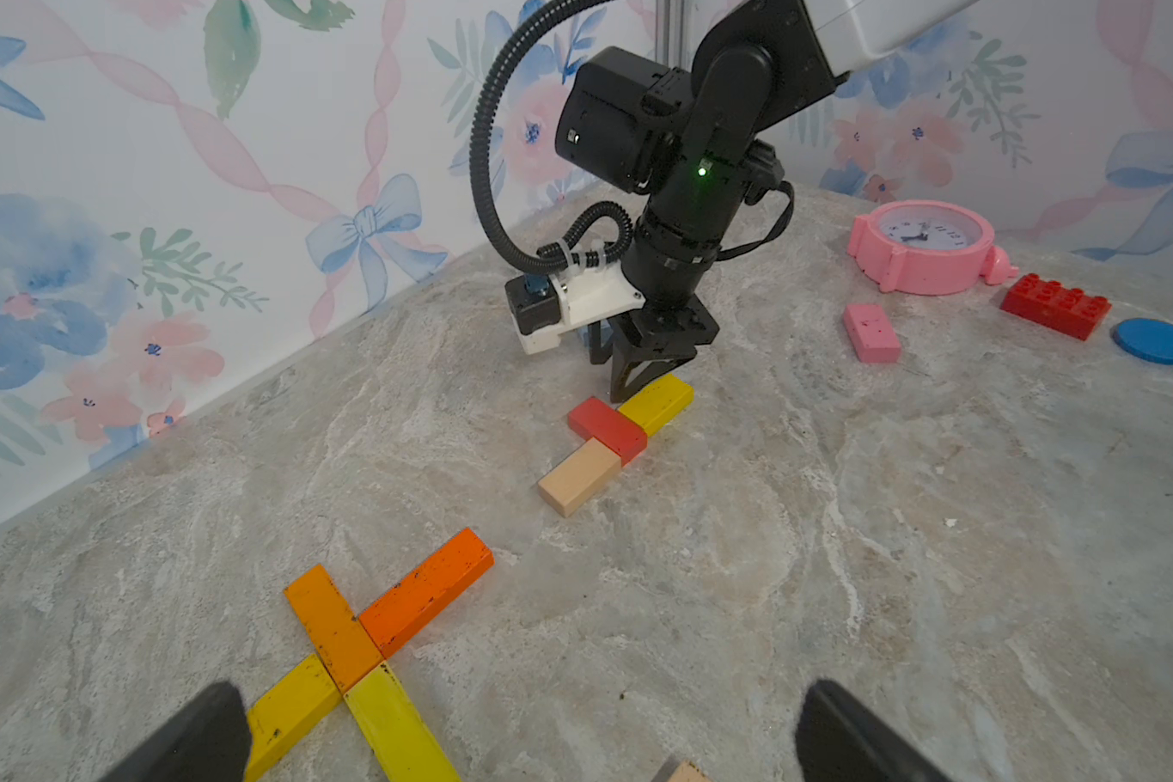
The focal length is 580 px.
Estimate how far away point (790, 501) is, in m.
0.40
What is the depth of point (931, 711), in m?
0.30
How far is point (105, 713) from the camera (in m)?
0.36
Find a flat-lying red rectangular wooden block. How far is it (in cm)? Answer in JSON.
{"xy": [461, 562], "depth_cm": 38.5}
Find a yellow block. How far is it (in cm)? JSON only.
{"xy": [420, 772], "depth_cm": 29.8}
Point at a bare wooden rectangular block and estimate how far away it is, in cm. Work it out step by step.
Location: (592, 465)
Edge pixels: (549, 503), (611, 449)
Size in the image = √((611 − 549)² + (503 − 449)²) = 82 px
Actual size ≈ 6.1 cm
Distance from the camera = focal length × actual size / size in the image = 580 × 6.1 / 82 = 43.1 cm
